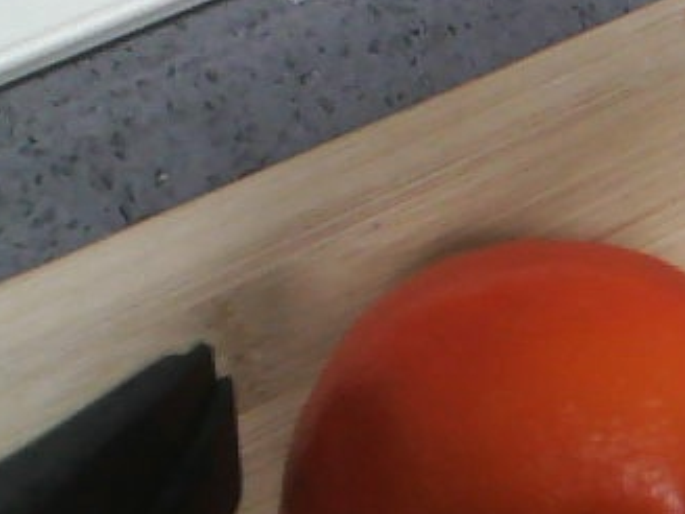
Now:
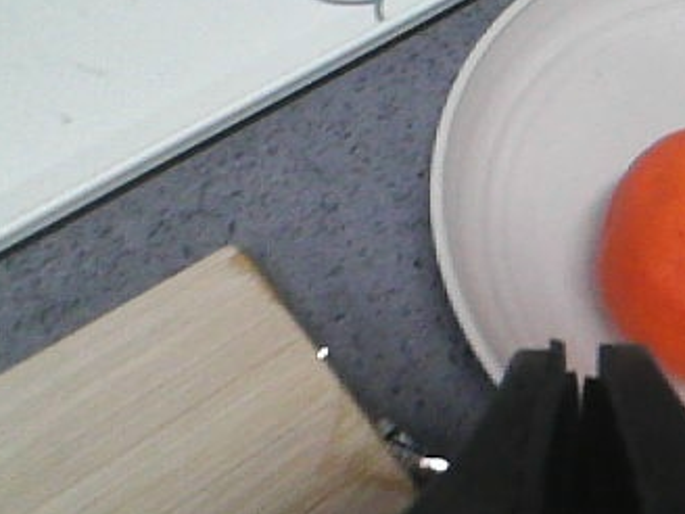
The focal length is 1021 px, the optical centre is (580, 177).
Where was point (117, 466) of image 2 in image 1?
hidden
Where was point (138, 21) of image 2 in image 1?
out of view
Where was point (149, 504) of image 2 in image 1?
hidden
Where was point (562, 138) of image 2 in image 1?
out of view
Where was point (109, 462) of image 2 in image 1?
hidden
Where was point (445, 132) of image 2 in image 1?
out of view
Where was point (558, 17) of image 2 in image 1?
out of view
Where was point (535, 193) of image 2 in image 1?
out of view
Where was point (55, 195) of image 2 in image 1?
out of view
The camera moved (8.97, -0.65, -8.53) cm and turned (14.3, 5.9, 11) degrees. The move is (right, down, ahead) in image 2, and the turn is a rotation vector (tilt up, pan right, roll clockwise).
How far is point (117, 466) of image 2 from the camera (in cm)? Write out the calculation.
In image 1: hidden, so can't triangulate
Depth: about 23.9 cm
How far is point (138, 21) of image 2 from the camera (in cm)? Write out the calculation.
In image 1: out of view, so can't triangulate
Depth: about 31.8 cm
